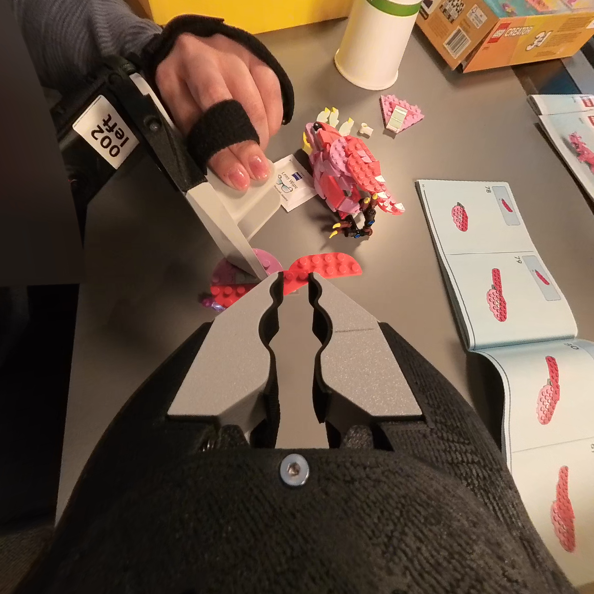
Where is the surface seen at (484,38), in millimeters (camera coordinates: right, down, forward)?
(245, -339, 326)

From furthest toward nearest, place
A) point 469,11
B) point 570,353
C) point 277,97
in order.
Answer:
point 469,11 > point 570,353 > point 277,97

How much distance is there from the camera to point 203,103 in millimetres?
138

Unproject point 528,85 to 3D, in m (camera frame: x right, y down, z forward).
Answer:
(0.359, -0.328, 0.386)

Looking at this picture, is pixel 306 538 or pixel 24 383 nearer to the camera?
pixel 306 538

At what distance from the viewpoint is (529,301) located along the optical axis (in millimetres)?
254

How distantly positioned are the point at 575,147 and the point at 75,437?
2.120 feet

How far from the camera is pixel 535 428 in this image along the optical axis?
20.8cm

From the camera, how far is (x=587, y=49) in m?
1.877

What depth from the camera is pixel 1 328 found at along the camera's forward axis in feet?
0.810

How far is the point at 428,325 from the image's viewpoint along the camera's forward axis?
0.782 feet

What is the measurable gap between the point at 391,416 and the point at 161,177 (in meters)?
0.282

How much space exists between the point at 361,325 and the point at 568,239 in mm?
374

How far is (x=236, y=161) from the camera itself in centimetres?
14.7

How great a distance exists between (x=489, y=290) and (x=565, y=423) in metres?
0.126

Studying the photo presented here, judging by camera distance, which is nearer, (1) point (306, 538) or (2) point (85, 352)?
(1) point (306, 538)

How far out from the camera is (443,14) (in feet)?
1.141
